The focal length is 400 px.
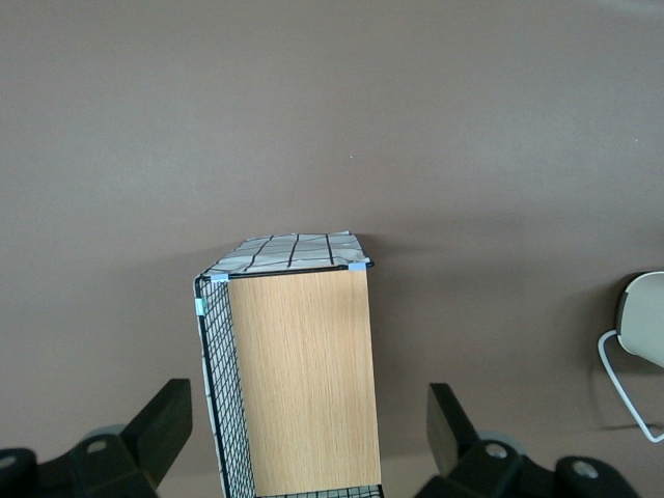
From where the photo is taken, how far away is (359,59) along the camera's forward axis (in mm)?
535

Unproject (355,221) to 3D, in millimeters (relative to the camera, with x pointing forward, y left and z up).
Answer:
(570, -29, 47)

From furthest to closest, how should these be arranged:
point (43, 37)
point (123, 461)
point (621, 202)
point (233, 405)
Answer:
point (621, 202)
point (43, 37)
point (233, 405)
point (123, 461)

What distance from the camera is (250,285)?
39.3 cm

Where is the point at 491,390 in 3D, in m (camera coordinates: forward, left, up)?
(0.613, -0.239, -0.208)

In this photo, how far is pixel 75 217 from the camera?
21.80 inches

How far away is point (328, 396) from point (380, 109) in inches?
14.75

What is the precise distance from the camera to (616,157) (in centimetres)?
57.0

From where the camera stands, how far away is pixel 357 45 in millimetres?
532

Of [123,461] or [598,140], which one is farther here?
[598,140]

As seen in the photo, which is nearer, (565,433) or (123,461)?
(123,461)

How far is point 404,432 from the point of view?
616 mm

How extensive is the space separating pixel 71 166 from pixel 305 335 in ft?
1.352

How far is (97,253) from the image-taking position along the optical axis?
0.562m

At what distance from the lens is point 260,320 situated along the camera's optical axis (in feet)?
1.300

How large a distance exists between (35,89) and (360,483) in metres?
0.640

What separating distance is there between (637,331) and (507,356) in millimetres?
173

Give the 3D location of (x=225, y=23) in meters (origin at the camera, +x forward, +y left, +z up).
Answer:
(0.524, 0.143, 0.303)

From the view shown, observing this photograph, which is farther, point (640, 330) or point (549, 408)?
point (549, 408)

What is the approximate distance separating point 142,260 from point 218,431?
0.301 meters

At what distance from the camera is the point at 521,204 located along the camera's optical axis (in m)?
0.571

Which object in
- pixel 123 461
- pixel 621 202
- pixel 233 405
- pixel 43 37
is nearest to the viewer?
pixel 123 461

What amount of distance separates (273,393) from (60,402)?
0.391 metres
